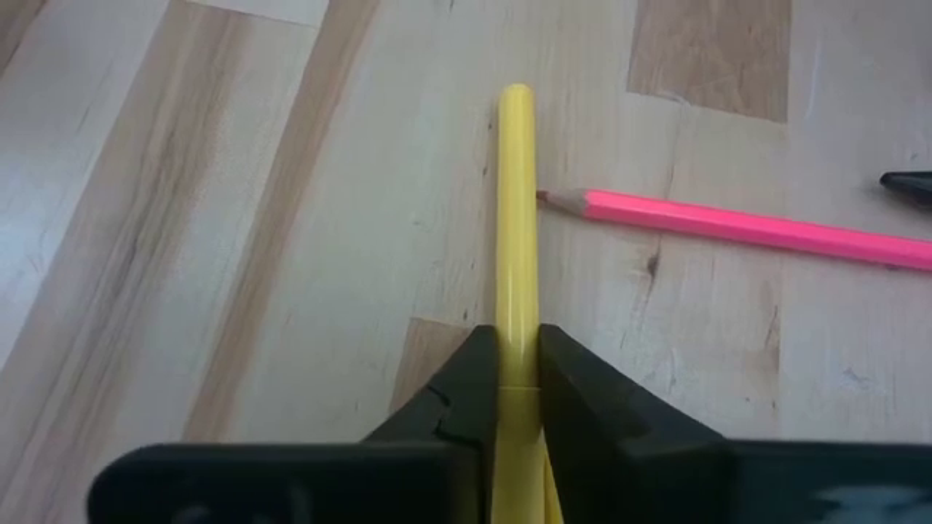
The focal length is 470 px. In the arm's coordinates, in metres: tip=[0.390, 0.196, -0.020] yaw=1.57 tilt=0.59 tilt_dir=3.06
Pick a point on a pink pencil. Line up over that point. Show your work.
Pink pencil: at (743, 229)
Going straight down, the gripper lands at: (512, 344)
Offset right in the picture ~ 0.052 m
Offset up in the picture ~ 0.026 m
Picture right, in the arm's axes = (cos(yaw), sin(yaw)) = (cos(1.57), sin(1.57)) = (0.001, 1.000)
Picture up, in the arm's axes = (-sin(yaw), cos(yaw)) = (-1.000, 0.001)
Move = offset right * picture right + offset up * picture up = 0.052 * (0.001, 1.000) + 0.026 * (-1.000, 0.001) = (-0.026, 0.052) m
New position = tip + move = (0.390, 0.196) + (-0.026, 0.052) = (0.364, 0.248) m
Length of the move = sqrt((-0.026)**2 + 0.052**2) = 0.058 m
Lined up before the move (within 0.02 m)? 0.058 >= 0.02, so no
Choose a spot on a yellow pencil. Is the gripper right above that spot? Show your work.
Yellow pencil: at (513, 235)
Going straight down, the gripper lands at: (512, 344)
Offset right in the picture ~ -0.002 m
Offset up in the picture ~ 0.022 m
Picture right, in the arm's axes = (cos(yaw), sin(yaw)) = (cos(1.57), sin(1.57)) = (0.001, 1.000)
Picture up, in the arm's axes = (-sin(yaw), cos(yaw)) = (-1.000, 0.001)
Move = offset right * picture right + offset up * picture up = -0.002 * (0.001, 1.000) + 0.022 * (-1.000, 0.001) = (-0.022, -0.002) m
New position = tip + move = (0.390, 0.196) + (-0.022, -0.002) = (0.368, 0.194) m
Length of the move = sqrt((-0.022)**2 + (-0.002)**2) = 0.022 m
Lined up (within 0.02 m)? 0.022 >= 0.02, so no
